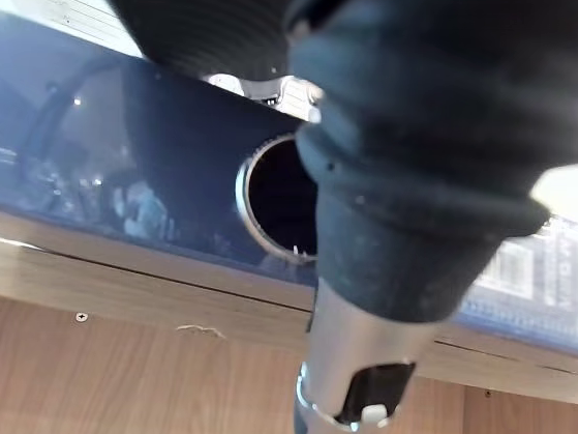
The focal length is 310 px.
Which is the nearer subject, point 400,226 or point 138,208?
point 400,226

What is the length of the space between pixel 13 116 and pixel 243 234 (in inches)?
2.23

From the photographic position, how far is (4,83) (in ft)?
0.238

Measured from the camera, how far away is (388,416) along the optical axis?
0.059 meters

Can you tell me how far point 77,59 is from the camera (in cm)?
7.8

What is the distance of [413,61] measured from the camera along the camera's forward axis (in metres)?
0.040

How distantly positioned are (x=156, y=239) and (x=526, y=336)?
0.151m

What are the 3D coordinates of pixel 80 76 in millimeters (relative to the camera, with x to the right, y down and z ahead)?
(-49, -33, 80)

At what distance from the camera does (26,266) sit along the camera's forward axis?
0.294 ft

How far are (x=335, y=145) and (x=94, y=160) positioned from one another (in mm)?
67

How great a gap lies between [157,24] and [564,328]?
17.8 cm

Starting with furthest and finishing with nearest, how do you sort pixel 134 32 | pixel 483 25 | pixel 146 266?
pixel 146 266 > pixel 134 32 > pixel 483 25

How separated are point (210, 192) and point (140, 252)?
24mm

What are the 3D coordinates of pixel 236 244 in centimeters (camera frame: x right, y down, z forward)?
(-1.4, 0.8, 8.7)

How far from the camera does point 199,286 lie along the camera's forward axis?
10.9 centimetres

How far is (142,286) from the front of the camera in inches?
4.01

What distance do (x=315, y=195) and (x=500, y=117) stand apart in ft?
0.144

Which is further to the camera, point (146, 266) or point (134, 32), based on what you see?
point (146, 266)

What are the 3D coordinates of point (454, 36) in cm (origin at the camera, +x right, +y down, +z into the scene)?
(2.0, -2.2, 3.8)

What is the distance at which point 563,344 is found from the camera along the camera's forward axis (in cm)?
12.5

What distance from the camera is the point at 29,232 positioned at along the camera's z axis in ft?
0.256

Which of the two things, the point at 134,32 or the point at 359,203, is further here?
the point at 134,32

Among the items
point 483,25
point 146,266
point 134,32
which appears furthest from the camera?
point 146,266
